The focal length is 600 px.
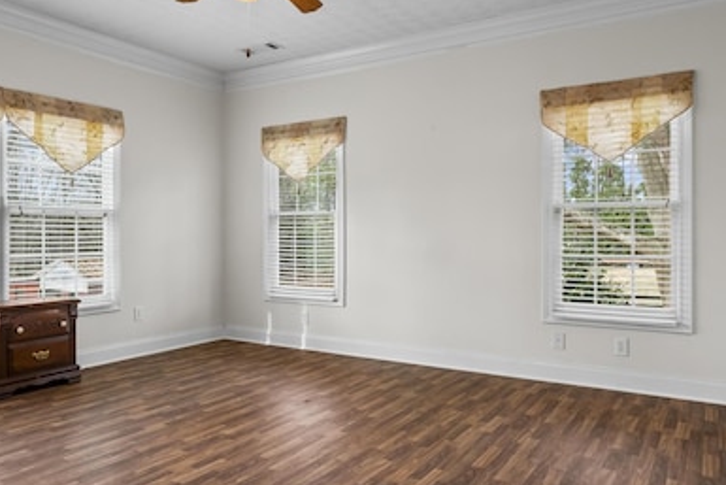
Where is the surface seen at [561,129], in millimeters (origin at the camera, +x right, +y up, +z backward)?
(1537, 882, -4719)

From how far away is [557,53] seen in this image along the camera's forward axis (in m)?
4.81

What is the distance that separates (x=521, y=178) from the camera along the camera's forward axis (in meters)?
4.93

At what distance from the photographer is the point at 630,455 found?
10.7ft

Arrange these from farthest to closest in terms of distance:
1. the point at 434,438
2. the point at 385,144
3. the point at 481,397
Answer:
the point at 385,144 → the point at 481,397 → the point at 434,438

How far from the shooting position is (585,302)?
4.72 metres

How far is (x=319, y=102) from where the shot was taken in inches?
238

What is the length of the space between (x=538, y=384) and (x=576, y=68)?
2.48 meters

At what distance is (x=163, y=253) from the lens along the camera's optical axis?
6003 millimetres

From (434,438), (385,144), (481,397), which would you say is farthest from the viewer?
(385,144)

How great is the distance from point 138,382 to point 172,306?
1441 millimetres

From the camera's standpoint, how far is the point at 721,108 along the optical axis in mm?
4223

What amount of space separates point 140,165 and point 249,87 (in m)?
1.49

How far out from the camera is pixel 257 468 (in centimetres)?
303

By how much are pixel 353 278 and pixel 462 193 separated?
4.52 feet

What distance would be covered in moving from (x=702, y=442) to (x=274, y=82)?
16.1 ft

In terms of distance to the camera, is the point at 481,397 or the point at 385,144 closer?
the point at 481,397

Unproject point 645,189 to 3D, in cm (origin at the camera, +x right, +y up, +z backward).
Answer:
(208, 39, -448)

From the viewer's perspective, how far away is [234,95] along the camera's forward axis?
660 cm

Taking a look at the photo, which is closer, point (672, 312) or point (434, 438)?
point (434, 438)

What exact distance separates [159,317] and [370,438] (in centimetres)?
325

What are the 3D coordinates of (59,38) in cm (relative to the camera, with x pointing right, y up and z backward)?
(-257, 172, -503)
